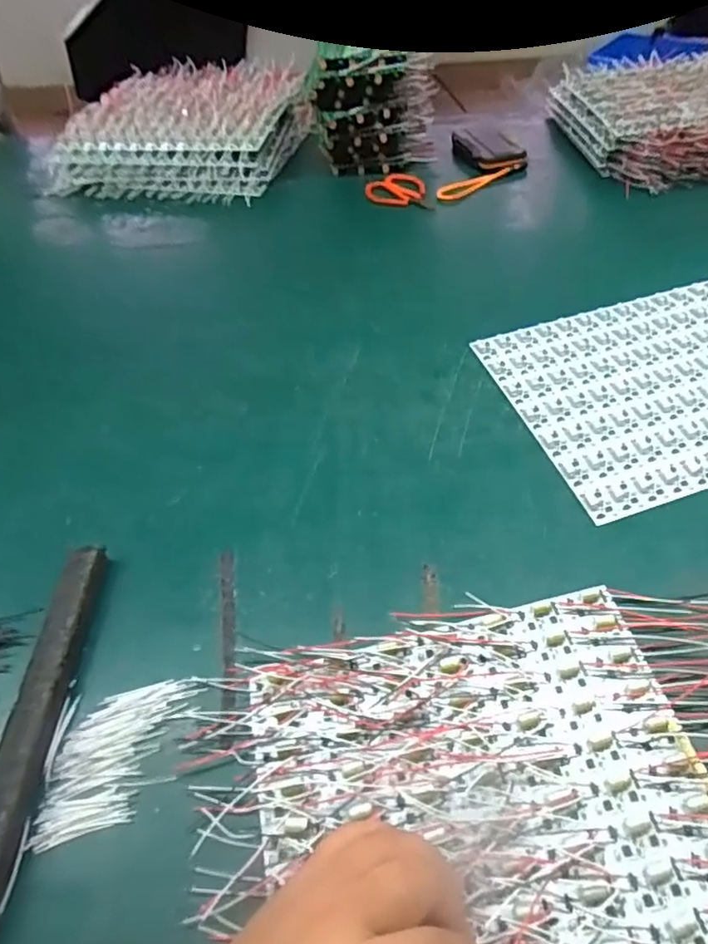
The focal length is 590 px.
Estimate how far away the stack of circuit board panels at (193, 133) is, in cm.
91.8
